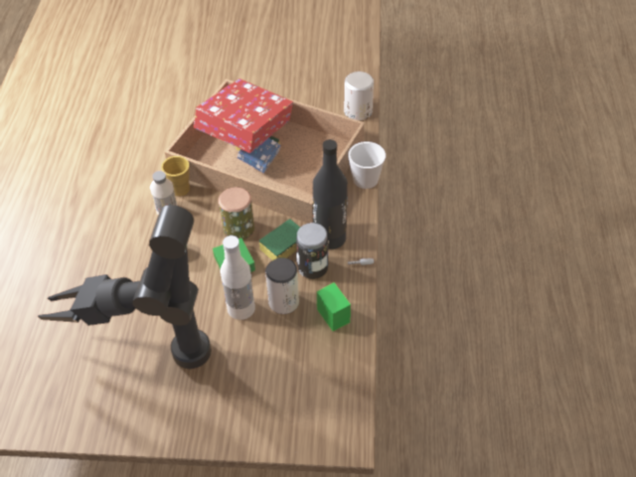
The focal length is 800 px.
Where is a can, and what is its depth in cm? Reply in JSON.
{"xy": [359, 95], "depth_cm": 203.5}
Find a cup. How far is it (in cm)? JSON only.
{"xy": [368, 159], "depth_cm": 196.3}
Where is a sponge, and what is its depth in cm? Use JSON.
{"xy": [280, 240], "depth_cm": 180.9}
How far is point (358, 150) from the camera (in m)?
1.939
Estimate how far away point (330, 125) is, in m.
2.046
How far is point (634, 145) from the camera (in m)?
3.162
